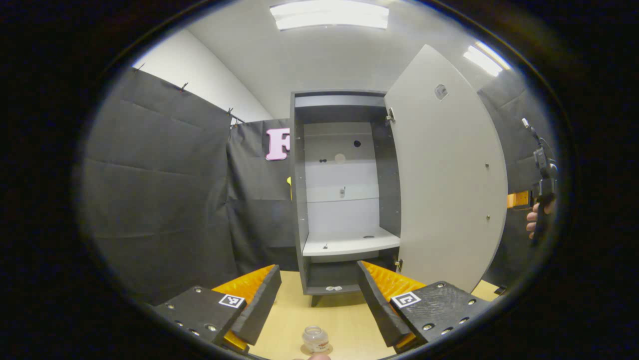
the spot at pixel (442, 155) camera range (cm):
29
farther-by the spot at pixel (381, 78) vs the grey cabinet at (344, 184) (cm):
106
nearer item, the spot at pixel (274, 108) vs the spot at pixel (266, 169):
spot at pixel (266, 169)
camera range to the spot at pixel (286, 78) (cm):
192
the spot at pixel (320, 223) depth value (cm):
75
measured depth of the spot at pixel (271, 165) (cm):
116
